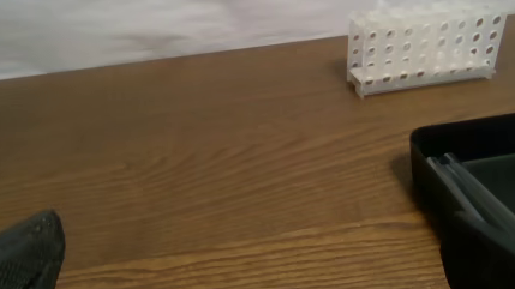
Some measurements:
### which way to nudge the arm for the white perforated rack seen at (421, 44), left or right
right

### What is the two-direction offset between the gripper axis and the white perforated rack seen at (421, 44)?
right by 19.5 cm / down by 8.2 cm

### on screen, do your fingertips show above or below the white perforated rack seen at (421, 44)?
below

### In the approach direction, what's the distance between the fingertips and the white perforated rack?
37.7 cm

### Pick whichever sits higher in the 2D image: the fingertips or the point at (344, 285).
the fingertips

